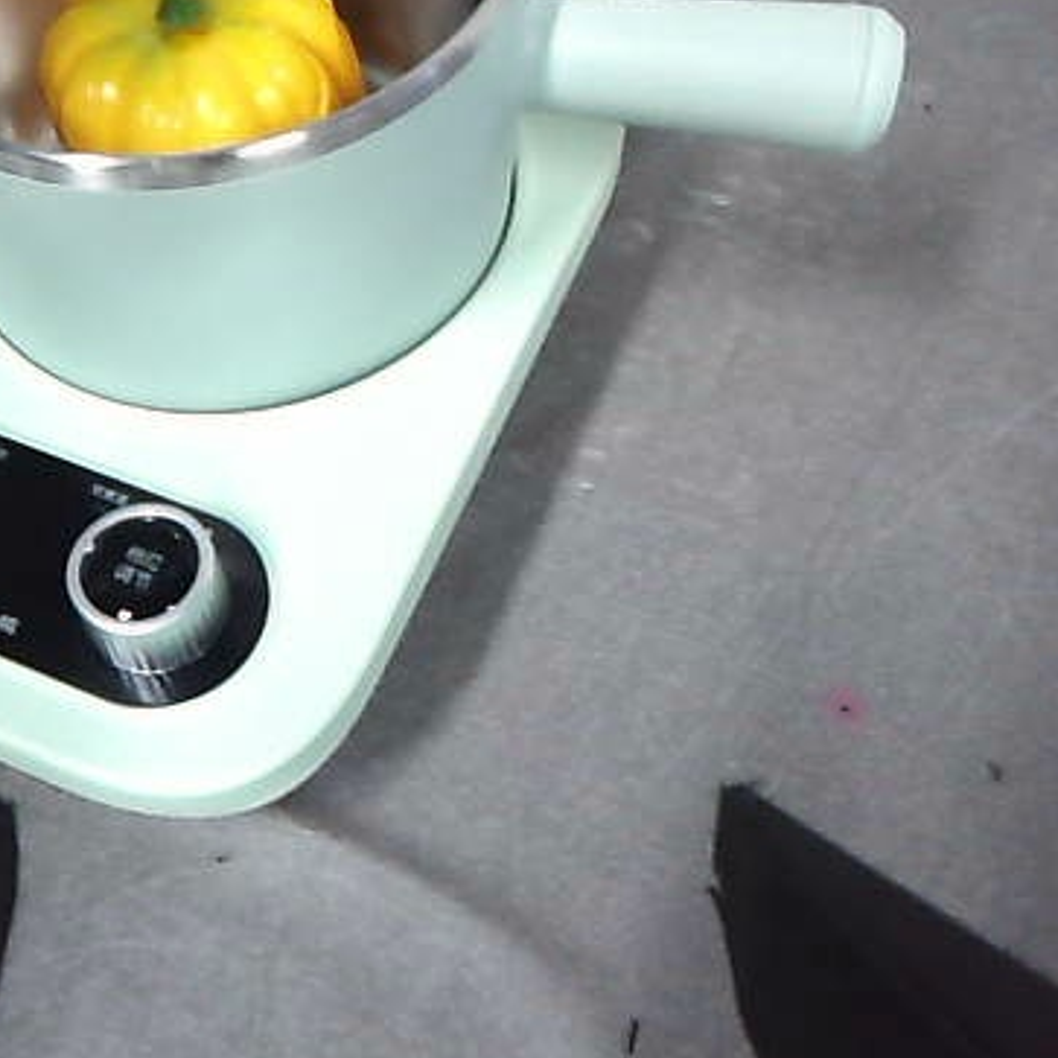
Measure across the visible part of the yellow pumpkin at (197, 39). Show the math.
Real size ≈ 7.7 cm
Opposite edges: (42, 51), (347, 28)
Apparent size = √((347 - 42)² + (51 - 28)²) = 306 px
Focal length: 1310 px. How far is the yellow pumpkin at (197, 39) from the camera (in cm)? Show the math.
Distance = focal length × real size / apparent size = 1310 × 7.7 / 306 = 33.0 cm
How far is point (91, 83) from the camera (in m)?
0.320
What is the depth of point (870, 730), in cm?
33.2
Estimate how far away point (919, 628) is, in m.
0.345
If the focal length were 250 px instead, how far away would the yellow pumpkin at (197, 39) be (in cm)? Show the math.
Distance = focal length × real size / apparent size = 250 × 7.7 / 306 = 6.3 cm
